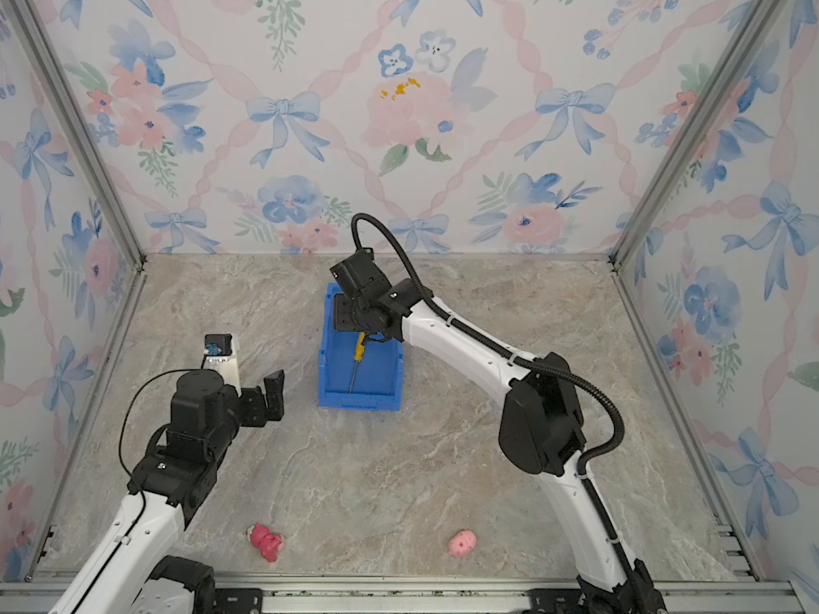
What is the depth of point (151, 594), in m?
0.62
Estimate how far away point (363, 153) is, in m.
1.04
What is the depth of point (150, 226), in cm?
119.0
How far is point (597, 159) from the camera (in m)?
1.05
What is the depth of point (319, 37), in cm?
87.6
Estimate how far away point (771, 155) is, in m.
0.82
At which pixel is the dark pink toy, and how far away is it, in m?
(268, 544), 0.790 m
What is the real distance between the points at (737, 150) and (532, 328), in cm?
47.7
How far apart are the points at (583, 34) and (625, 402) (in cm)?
67.7
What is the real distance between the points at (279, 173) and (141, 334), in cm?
45.7
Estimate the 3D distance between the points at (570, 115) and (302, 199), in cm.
57.1
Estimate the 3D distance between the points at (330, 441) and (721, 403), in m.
0.72
